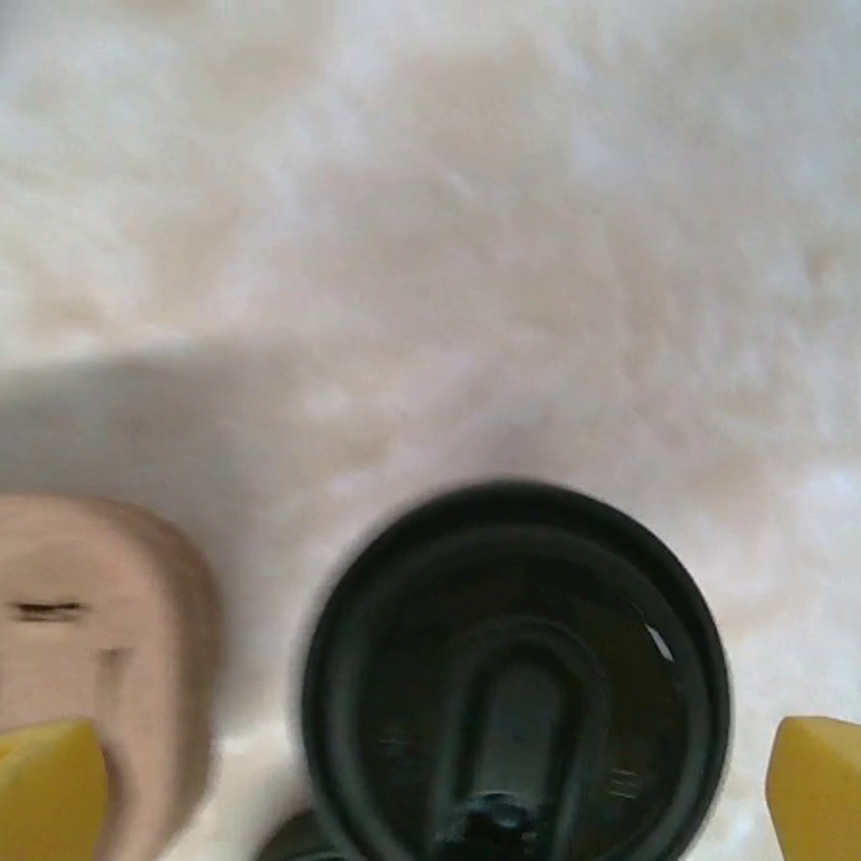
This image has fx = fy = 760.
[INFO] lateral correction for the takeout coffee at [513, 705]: Right
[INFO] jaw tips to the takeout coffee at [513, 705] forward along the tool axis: 0.041 meters
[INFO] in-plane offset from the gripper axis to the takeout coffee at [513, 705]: Right: 0.015 meters, down: 0.030 meters
